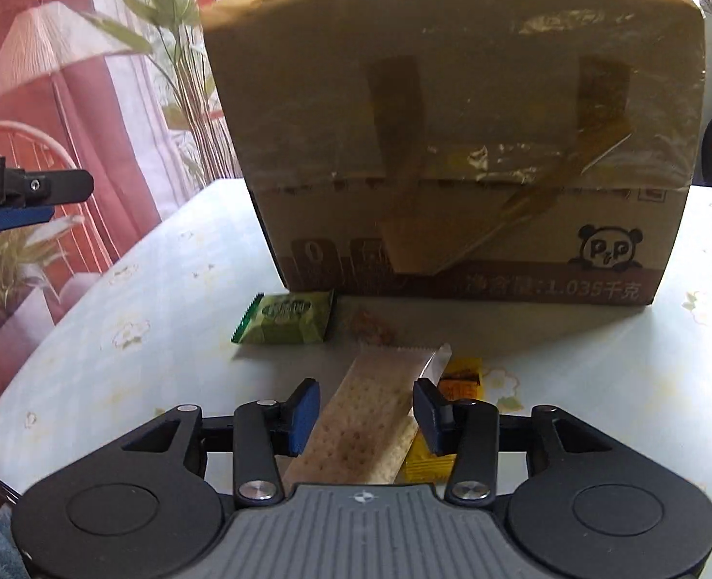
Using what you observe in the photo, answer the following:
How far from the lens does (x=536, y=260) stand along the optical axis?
21.0 centimetres

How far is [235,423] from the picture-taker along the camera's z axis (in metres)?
0.082

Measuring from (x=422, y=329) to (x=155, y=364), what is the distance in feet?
0.692

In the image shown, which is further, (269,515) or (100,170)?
(100,170)

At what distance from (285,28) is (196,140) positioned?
0.555m

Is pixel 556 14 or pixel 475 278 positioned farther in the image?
pixel 475 278

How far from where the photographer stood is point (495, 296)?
237mm

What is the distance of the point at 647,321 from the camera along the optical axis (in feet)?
0.637

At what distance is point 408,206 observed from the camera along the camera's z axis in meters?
0.208

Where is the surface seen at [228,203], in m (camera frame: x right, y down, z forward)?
(-0.189, -0.127, 0.502)

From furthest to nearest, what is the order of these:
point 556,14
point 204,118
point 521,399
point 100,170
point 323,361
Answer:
point 204,118 → point 100,170 → point 323,361 → point 521,399 → point 556,14

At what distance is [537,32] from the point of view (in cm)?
12.3

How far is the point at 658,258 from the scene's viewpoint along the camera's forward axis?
17.7cm

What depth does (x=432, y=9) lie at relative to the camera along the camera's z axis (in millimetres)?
132

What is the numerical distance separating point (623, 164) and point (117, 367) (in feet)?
1.296

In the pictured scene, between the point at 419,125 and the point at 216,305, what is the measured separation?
0.737 feet

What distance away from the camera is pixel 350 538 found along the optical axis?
45mm

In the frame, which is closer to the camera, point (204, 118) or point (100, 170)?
point (100, 170)

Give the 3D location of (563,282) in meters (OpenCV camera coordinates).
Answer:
(0.137, -0.006, 0.213)

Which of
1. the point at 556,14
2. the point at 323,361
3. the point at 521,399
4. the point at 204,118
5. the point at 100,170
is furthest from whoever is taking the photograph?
the point at 204,118

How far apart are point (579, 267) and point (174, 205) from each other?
2.055 feet

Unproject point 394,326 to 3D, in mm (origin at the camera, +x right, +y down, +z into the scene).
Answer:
(25, 24, 240)

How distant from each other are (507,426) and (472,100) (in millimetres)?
152
